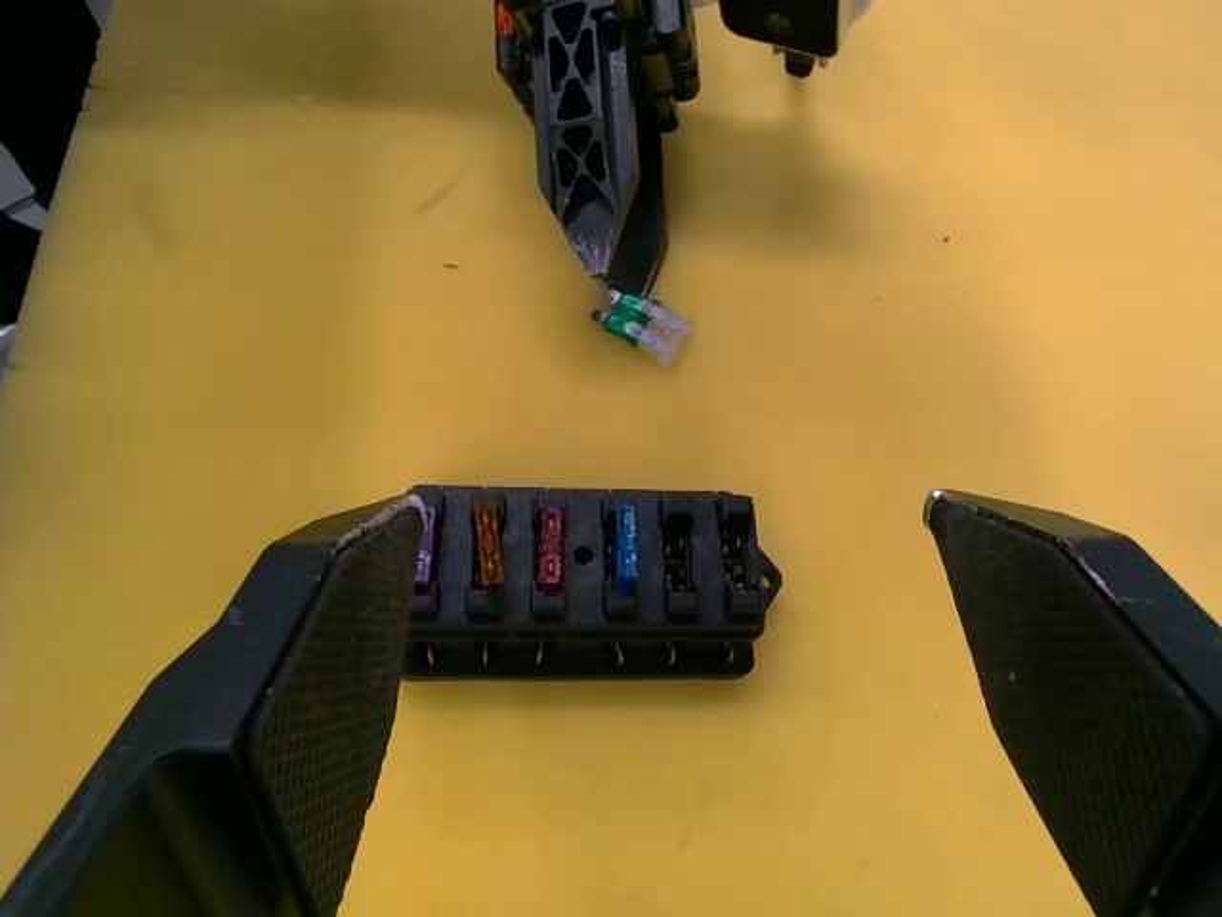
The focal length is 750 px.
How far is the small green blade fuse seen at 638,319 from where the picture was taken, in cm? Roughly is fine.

24 cm

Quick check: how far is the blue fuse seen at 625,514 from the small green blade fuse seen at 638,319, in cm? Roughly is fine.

8 cm

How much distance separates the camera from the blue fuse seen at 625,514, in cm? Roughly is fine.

18 cm

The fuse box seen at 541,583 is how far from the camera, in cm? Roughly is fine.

17 cm

